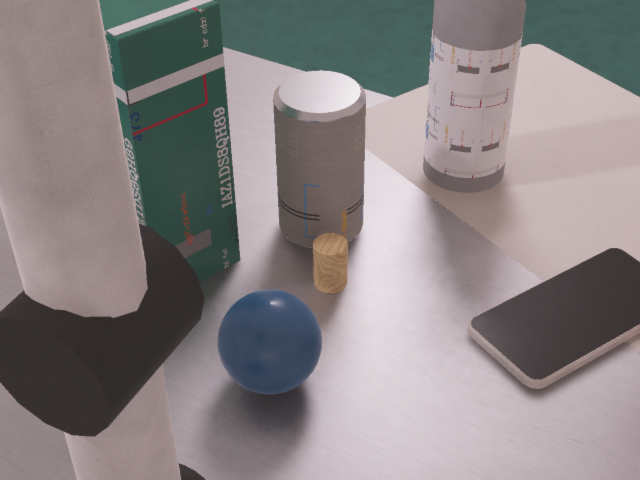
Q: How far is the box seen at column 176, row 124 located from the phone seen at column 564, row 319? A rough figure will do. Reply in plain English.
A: I get 294 mm.
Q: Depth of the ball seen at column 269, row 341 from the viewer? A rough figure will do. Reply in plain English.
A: 587 mm or so.
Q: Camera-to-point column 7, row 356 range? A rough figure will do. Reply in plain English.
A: 405 mm, roughly.
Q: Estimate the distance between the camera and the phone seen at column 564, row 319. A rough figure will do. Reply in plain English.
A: Estimated at 668 mm.
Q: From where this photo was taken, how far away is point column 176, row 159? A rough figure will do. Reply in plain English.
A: The depth is 640 mm.
